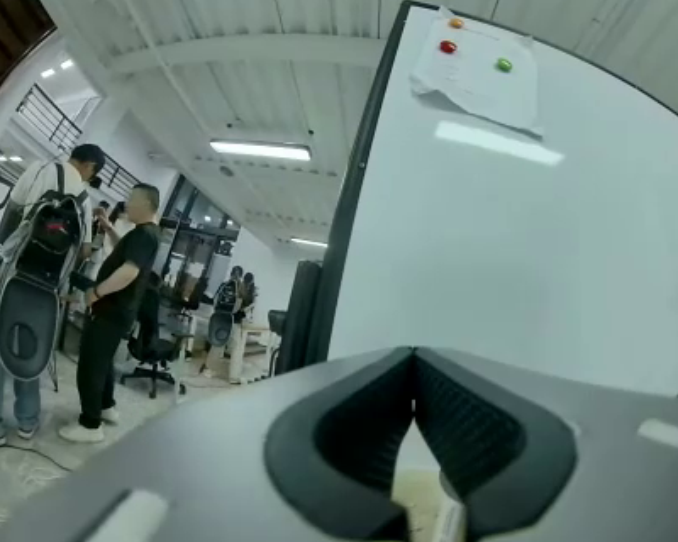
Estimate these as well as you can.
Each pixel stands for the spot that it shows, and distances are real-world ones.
The estimated distance from pixel <183, 253> to pixel <494, 119> is 515 centimetres.
In camera coordinates, pixel <494, 119> has a depth of 24 centimetres.
The estimated depth of pixel <183, 253> from the camera is 447 centimetres.
The image puts pixel <629, 126> at a depth of 21 centimetres.
The distance of pixel <629, 126> from pixel <436, 310> is about 51 centimetres.
The camera is separated from pixel <521, 109> by 24 centimetres.
Comparing pixel <538, 4> and pixel <436, 310>, the smaller distance from the camera belongs to pixel <436, 310>.
Pixel <514, 33> is at a depth of 28 centimetres.
